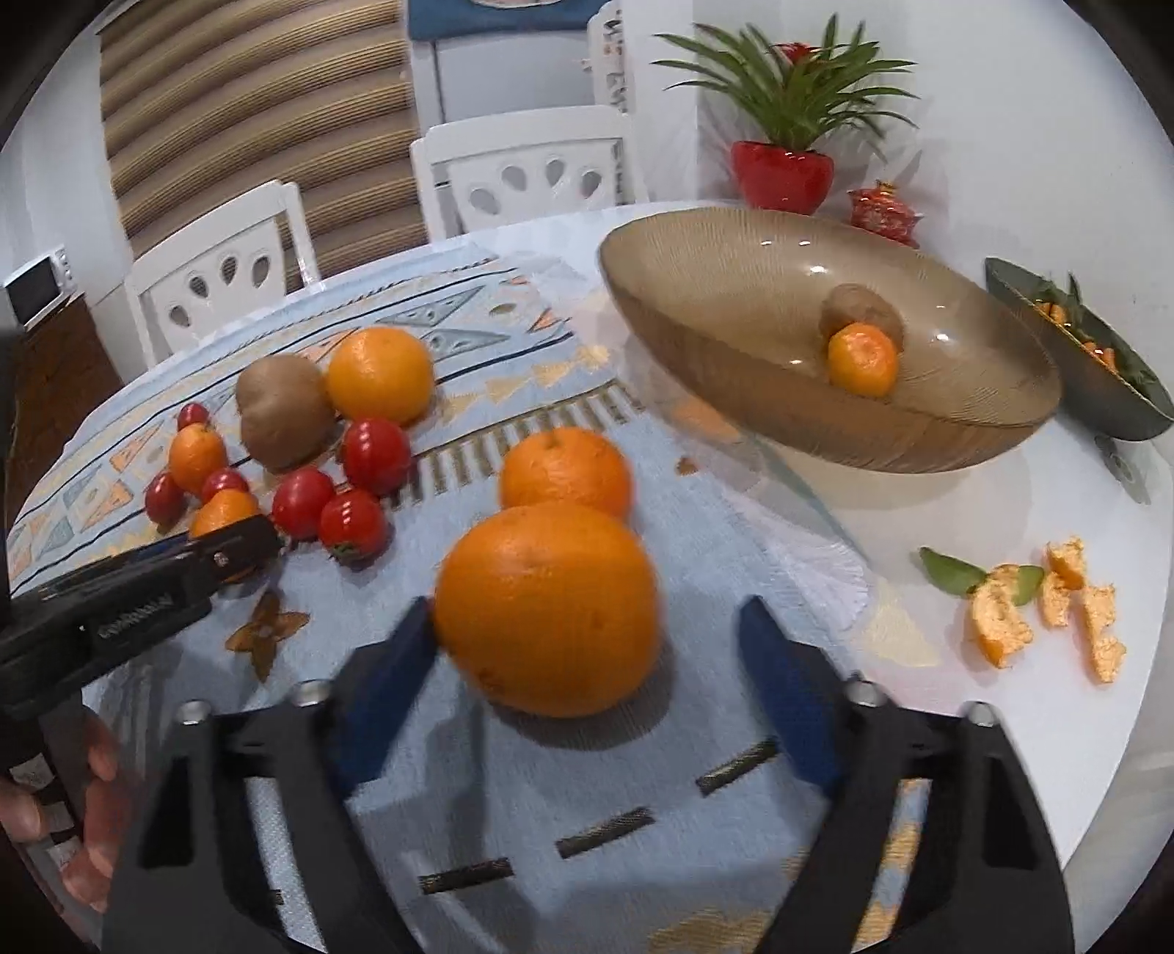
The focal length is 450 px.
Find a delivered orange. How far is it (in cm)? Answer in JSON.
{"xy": [544, 610], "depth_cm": 8.9}
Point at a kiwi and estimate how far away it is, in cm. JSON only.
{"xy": [283, 402], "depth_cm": 18.1}
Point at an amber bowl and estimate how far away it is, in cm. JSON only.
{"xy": [723, 293], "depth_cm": 28.7}
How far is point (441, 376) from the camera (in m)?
0.245
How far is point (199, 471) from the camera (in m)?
0.181
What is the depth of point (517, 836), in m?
0.093
